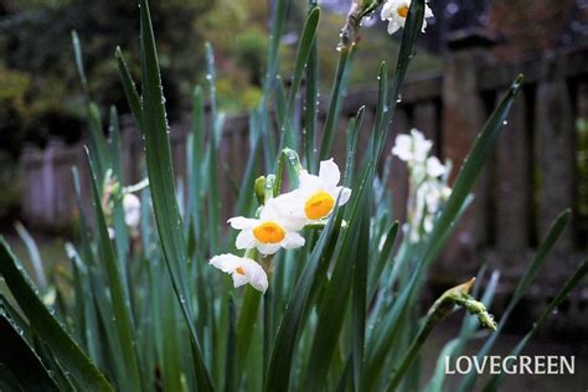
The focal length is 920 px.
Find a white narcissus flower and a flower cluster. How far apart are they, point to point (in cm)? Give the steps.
White narcissus flower: pixel (268, 231), depth: about 42.9 cm
Flower cluster: pixel (282, 223), depth: about 42.4 cm
Offset across the image: about 0.7 cm
Depth offset = 42.9 - 42.4 = 0.5 cm
Total distance = sqrt(offset across the image^2 + depth offset^2) = sqrt(0.7^2 + 0.5^2) = 0.9 cm
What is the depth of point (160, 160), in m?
0.436
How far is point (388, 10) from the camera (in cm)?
48.7
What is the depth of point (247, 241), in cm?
43.2
